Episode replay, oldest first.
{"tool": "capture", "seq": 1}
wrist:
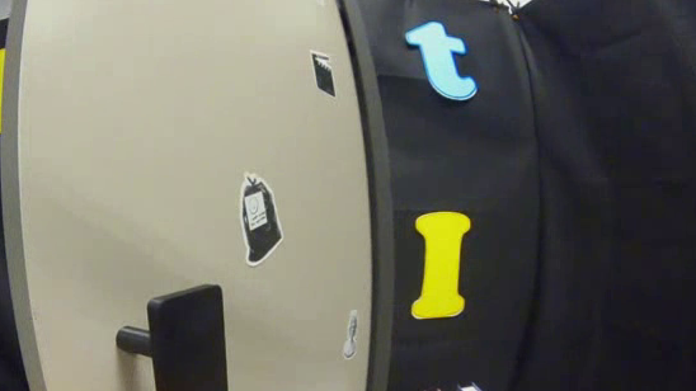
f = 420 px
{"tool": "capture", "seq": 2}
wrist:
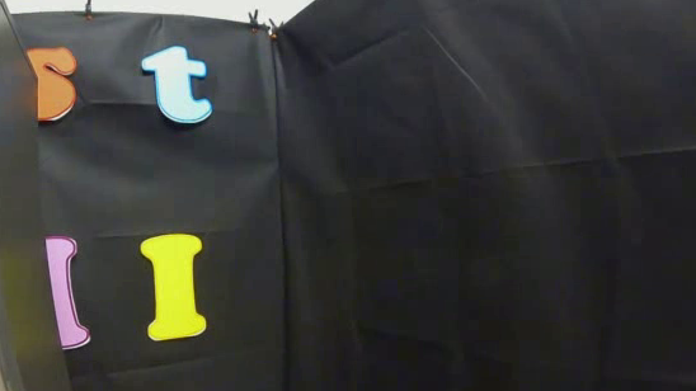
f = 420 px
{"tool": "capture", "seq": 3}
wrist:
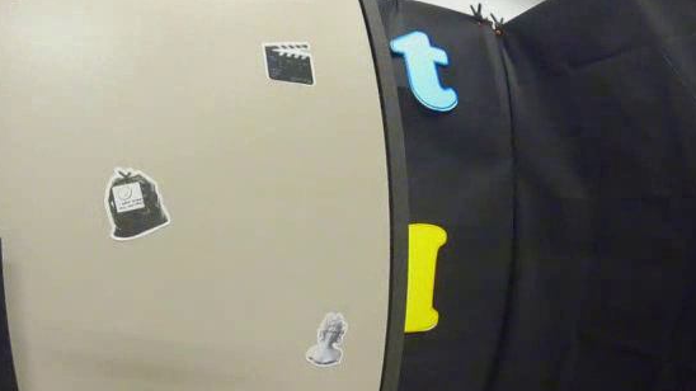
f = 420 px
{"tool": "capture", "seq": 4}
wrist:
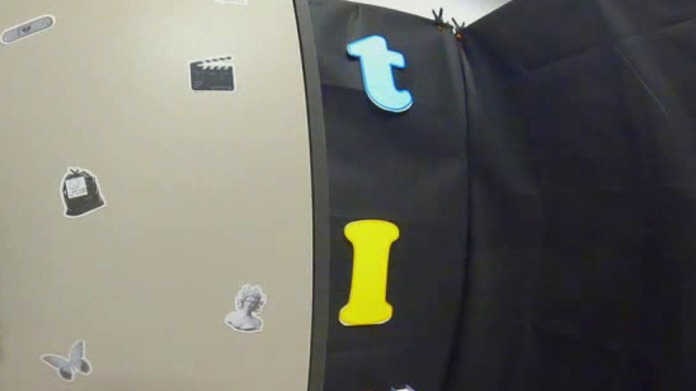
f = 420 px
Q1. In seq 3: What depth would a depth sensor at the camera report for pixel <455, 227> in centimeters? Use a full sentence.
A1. Seen from the camera, pixel <455, 227> lies at a depth of 28.5 centimetres.

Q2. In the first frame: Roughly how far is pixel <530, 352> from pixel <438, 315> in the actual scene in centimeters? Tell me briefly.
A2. The distance of pixel <530, 352> from pixel <438, 315> is about 9.4 centimetres.

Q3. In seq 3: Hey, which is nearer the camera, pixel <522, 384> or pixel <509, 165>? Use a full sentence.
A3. Measured from the camera, the closer of pixel <522, 384> and pixel <509, 165> is pixel <522, 384>.

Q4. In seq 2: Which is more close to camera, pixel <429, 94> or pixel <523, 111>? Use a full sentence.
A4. Comparing pixel <429, 94> with pixel <523, 111>, the nearer to the camera is pixel <523, 111>.

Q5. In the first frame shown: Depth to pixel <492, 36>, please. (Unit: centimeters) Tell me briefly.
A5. Measured from the camera, pixel <492, 36> is 31.2 centimetres away.

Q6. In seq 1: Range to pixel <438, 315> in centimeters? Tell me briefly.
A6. The camera depth at pixel <438, 315> is 27.6 centimetres.

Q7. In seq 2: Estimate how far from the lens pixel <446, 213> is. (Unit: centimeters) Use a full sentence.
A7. The distance between the camera and pixel <446, 213> comes out to 20.8 centimetres.

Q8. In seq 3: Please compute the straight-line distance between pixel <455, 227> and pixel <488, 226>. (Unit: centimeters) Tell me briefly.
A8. Pixel <455, 227> and pixel <488, 226> are 3.1 centimetres apart.

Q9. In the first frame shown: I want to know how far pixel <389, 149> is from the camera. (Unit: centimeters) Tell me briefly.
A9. From the lens, pixel <389, 149> is about 27.6 centimetres away.

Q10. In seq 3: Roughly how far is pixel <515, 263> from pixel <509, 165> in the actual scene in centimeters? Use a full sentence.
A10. The vector from pixel <515, 263> to pixel <509, 165> has a length of 8.3 centimetres.

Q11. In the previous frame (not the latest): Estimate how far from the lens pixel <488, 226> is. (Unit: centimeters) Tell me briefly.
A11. The camera depth at pixel <488, 226> is 29.5 centimetres.

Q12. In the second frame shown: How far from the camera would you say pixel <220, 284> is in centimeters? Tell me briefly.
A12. Pixel <220, 284> lies at roughly 26.9 centimetres from the camera.

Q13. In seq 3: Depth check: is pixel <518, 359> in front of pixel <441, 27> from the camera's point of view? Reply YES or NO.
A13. YES.

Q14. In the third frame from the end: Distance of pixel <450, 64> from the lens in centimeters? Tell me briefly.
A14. Measured from the camera, pixel <450, 64> is 20.1 centimetres away.

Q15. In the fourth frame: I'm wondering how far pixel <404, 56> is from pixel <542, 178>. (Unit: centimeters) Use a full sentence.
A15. In the real scene, pixel <542, 178> and pixel <404, 56> are separated by 44.3 centimetres, point to point.

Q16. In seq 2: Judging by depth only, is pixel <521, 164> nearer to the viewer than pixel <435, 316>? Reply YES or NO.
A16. YES.

